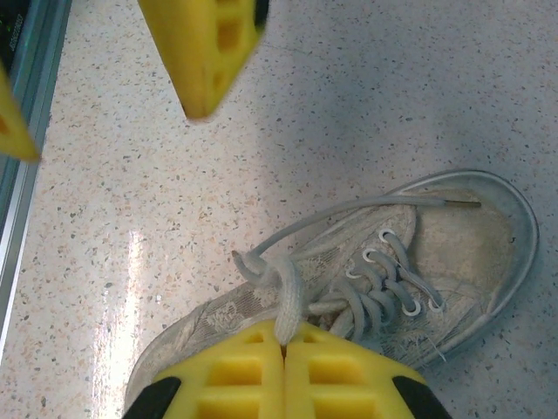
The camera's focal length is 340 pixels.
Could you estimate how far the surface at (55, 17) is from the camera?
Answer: approx. 13.2 inches
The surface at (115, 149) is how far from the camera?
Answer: approx. 10.7 inches
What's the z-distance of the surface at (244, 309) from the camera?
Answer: approx. 6.3 inches
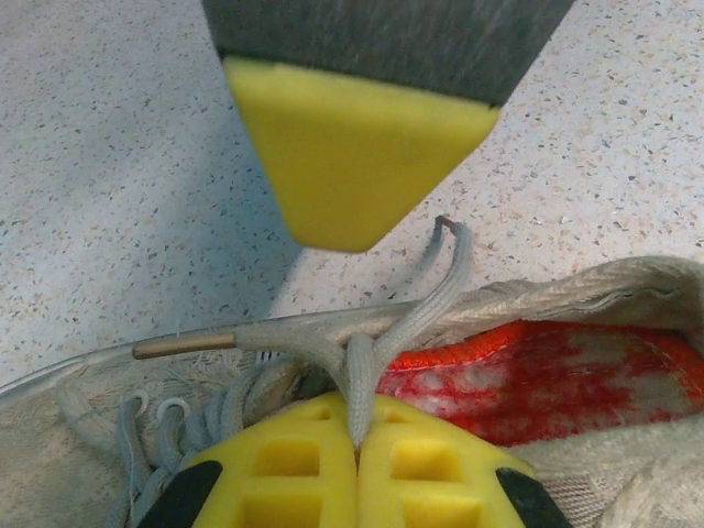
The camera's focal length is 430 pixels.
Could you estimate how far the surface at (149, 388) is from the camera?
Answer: approx. 4.9 inches
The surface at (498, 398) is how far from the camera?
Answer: approx. 4.6 inches
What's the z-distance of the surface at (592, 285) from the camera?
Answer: approx. 3.8 inches
